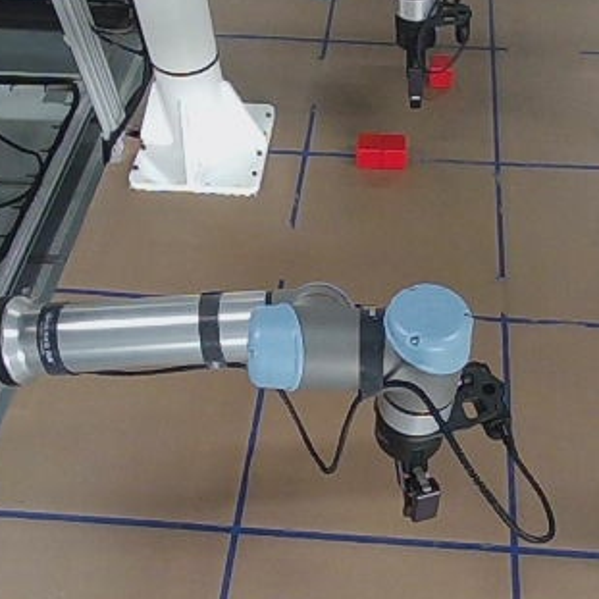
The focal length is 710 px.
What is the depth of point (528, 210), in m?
1.395
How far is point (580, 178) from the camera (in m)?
1.449
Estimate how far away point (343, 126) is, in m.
1.540
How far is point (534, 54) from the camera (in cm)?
169.3
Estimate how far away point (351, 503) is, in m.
1.049
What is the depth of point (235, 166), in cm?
143.6
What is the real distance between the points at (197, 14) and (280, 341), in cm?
83.8
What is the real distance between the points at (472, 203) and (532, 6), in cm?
73.0
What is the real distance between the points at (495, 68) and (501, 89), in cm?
7.1
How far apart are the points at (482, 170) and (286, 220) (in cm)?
41.8
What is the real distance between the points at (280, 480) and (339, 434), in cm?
11.7
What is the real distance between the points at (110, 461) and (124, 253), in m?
0.423
